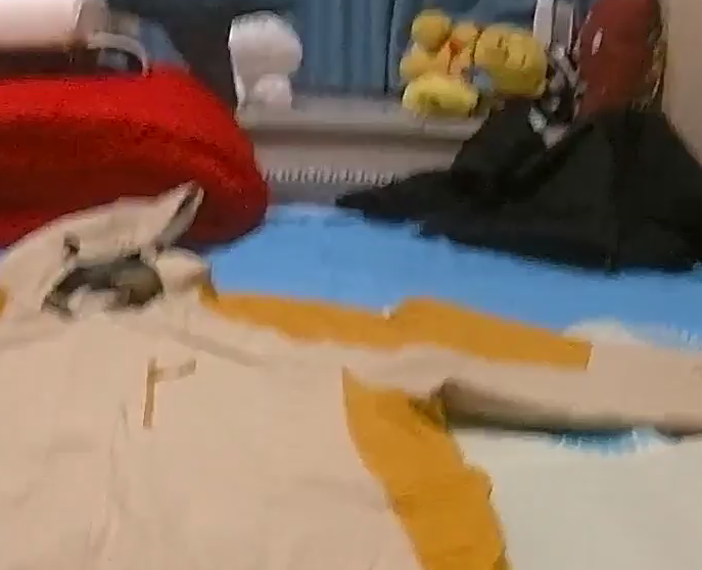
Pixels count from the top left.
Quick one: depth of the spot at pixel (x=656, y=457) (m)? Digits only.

0.593

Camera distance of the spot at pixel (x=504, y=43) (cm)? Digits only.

167.2

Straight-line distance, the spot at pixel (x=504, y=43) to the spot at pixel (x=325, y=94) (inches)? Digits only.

20.1

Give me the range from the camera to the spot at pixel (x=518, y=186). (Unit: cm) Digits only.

125.8

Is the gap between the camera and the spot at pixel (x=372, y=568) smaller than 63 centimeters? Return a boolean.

true

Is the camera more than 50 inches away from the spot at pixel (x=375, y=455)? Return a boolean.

false

